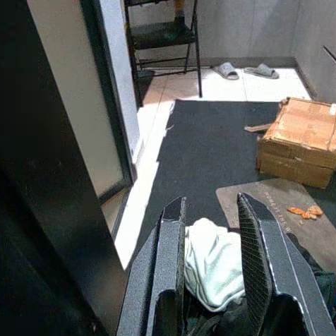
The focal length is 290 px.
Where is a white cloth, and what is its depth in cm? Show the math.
Location: (212, 262)
Edges: (209, 219), (216, 312)
Apparent size = sqrt((216 - 209)^2 + (312 - 219)^2) = 93 px
Real size ≈ 12.3 cm
Depth = focal length * real size / apparent size = 290 * 12.3 / 93 = 38.4 cm
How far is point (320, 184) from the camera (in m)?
1.144
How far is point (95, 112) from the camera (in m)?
0.960
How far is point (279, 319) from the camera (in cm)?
7.0
